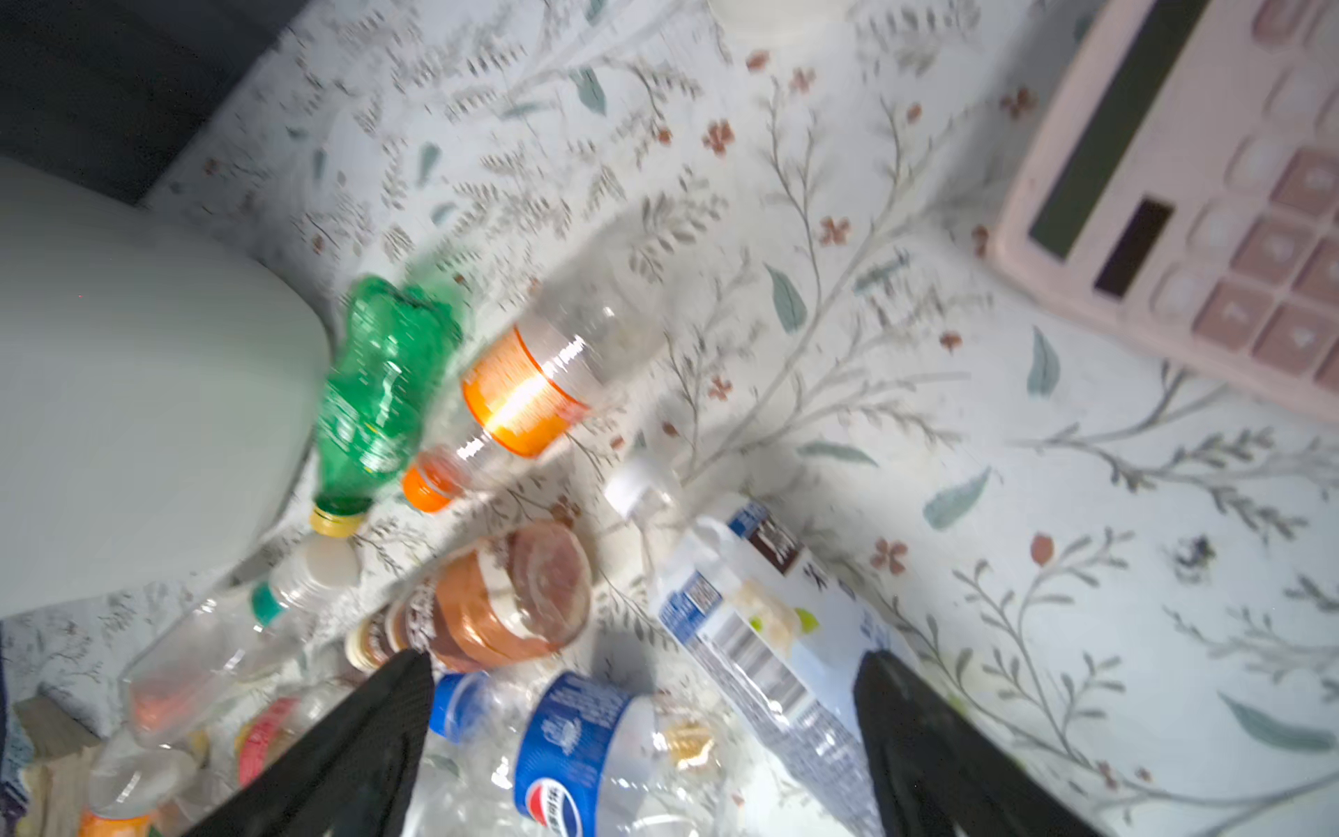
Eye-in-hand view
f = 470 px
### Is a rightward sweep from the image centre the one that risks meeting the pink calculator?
yes

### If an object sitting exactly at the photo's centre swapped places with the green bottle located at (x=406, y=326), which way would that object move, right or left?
left

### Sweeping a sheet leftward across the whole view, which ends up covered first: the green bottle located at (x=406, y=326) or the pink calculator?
the pink calculator

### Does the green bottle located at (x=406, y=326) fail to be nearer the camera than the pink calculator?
yes

